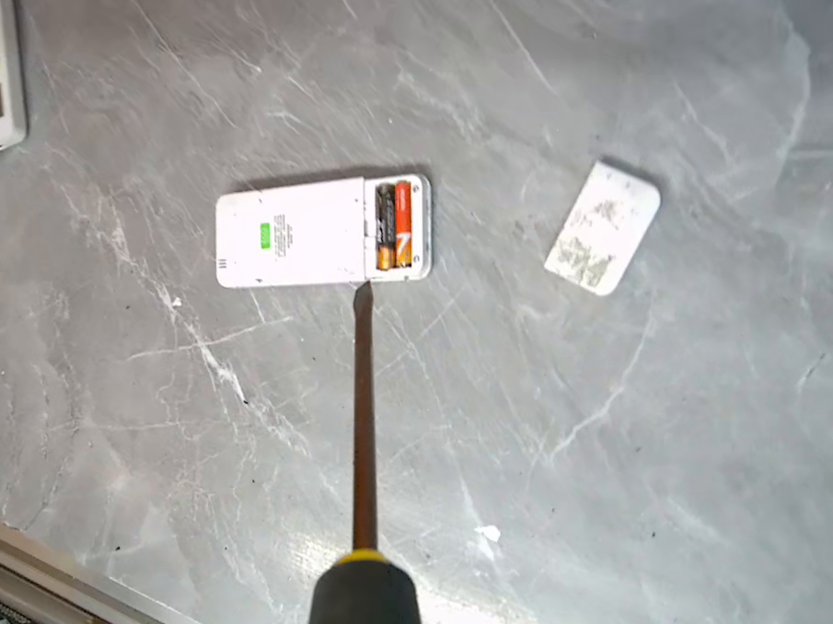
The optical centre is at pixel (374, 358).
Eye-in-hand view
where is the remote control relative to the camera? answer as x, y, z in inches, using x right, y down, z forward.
(-1.6, -2.6, 14.6)
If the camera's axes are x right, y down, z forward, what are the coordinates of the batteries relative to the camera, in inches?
(0.7, -2.7, 13.8)
